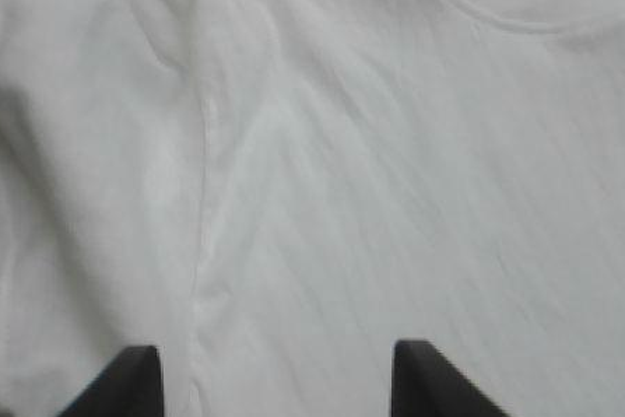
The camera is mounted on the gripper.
The T-shirt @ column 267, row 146 sits 15.6 centimetres from the gripper's fingertips.
The horizontal and vertical correction to target the sleeve @ column 56, row 70 is 6.8 centimetres left and 3.6 centimetres up.
The forward distance from the fingertips along the gripper's pointing direction to the sleeve @ column 56, row 70 is 11.7 centimetres.
